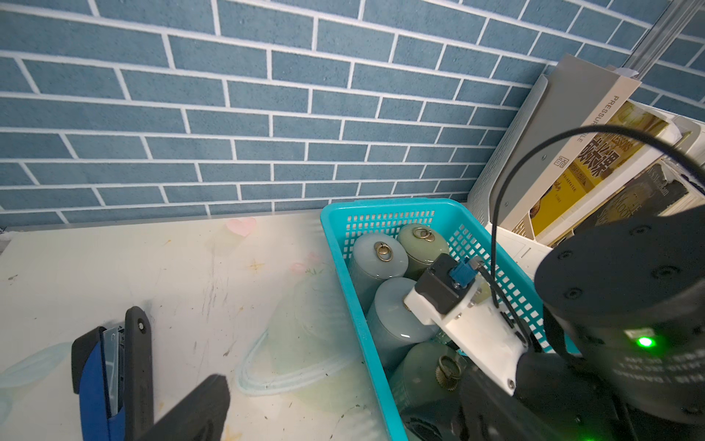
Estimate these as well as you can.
**Question:** how much do we shift the wrist sideways to center the fingers on the grey canister at pixel x=380, y=259
**Answer:** right: 1.9 inches

**Question:** would 5 inches of forward travel leave the gripper short of the grey canister at pixel x=380, y=259
**Answer:** yes

**Question:** How far forward must the end effector still travel before its fingertips draw even with the turquoise basket at pixel x=349, y=219?
**Answer:** around 11.6 inches

